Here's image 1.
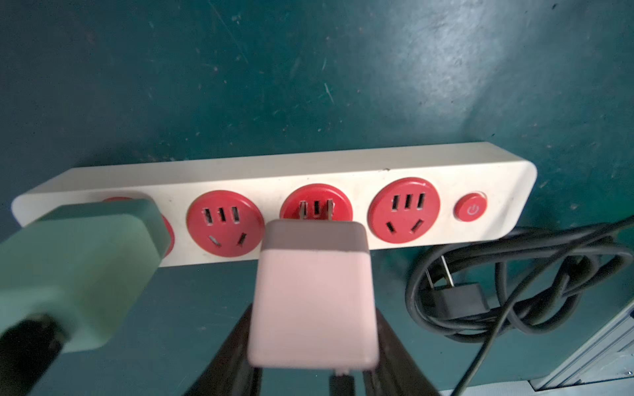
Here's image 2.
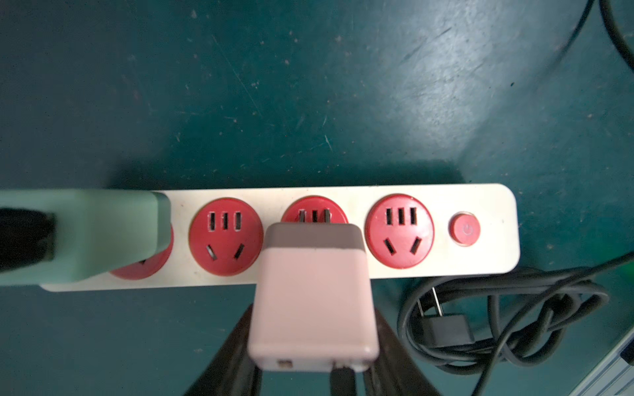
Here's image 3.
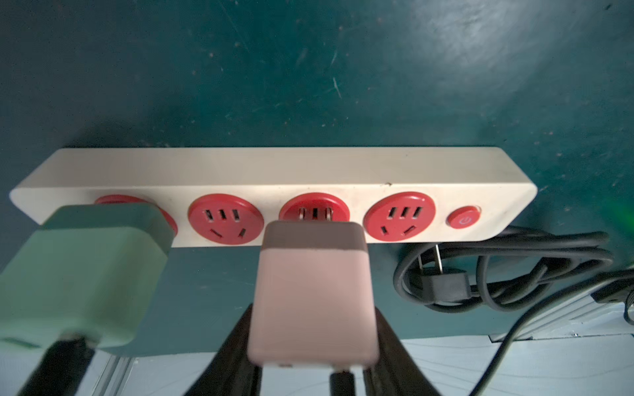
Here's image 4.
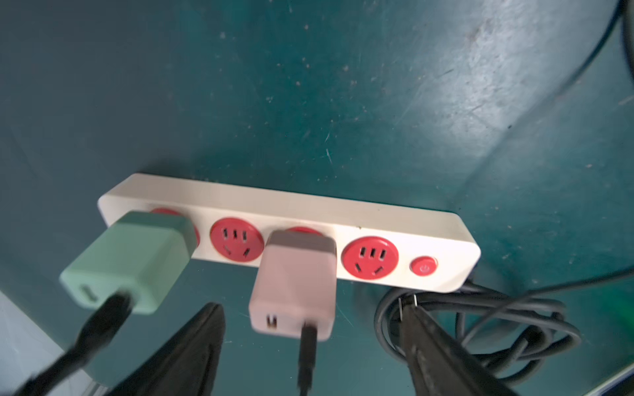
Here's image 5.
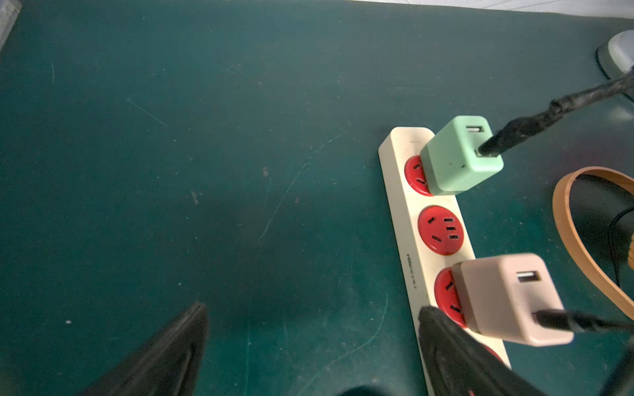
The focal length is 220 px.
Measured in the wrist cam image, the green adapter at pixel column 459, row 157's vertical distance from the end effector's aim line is 1.6 inches up.
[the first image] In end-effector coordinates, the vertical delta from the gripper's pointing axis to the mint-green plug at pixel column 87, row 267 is 1.5 inches up.
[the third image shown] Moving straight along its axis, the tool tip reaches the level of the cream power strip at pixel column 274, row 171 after 1.4 inches.
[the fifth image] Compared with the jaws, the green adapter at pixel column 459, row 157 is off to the right.
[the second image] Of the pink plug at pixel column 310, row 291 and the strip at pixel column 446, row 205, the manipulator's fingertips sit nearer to the pink plug.
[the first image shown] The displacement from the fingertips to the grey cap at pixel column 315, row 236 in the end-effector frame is 0.0 inches to the right, 1.5 inches up and 0.2 inches forward.
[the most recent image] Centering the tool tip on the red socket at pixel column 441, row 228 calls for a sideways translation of 3.8 inches to the right.
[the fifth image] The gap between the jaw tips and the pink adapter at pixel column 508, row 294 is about 4.2 inches.
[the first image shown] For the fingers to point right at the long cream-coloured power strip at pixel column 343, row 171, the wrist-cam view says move up.
